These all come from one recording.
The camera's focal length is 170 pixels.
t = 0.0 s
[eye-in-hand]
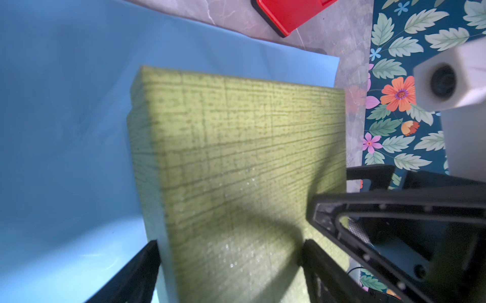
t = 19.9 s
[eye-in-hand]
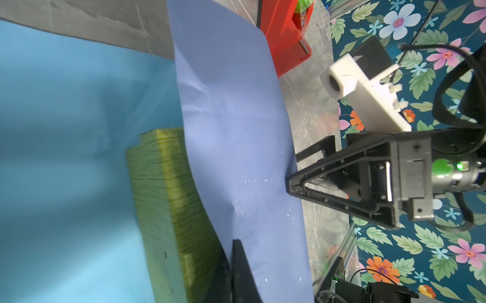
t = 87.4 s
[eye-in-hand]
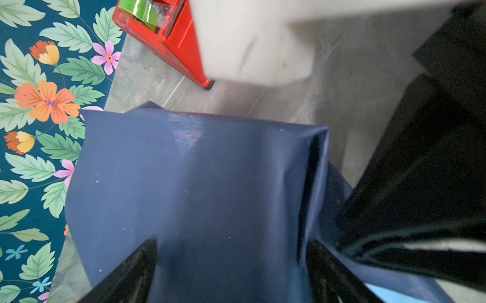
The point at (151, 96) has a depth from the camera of 26.5 centimetres.
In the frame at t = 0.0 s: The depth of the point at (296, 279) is 9.3 centimetres.
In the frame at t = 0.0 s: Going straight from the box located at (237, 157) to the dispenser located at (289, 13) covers 18.1 centimetres.
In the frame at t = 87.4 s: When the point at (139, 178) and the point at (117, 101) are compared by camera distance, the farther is the point at (117, 101).
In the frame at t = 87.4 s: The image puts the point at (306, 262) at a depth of 9.2 centimetres.
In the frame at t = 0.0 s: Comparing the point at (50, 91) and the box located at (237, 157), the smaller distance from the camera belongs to the box located at (237, 157).
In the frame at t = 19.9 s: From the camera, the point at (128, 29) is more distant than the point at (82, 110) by 2.5 centimetres.
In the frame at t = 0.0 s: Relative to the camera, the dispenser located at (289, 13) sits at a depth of 17.2 centimetres.
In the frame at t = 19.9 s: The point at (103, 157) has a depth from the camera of 12.2 centimetres.
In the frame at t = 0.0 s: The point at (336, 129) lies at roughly 11.8 centimetres from the camera.
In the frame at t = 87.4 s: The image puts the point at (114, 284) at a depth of 6.4 centimetres.
